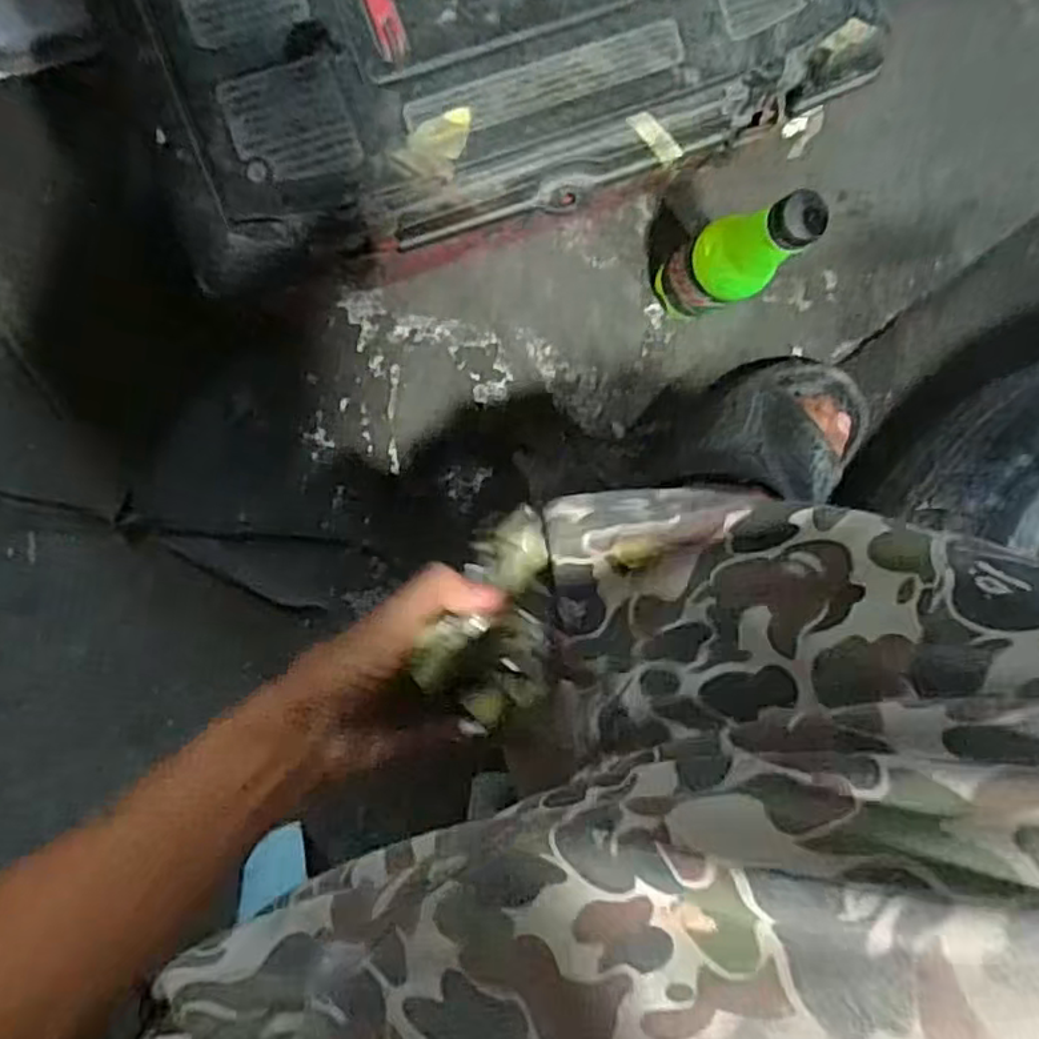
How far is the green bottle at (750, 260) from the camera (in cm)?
56.5
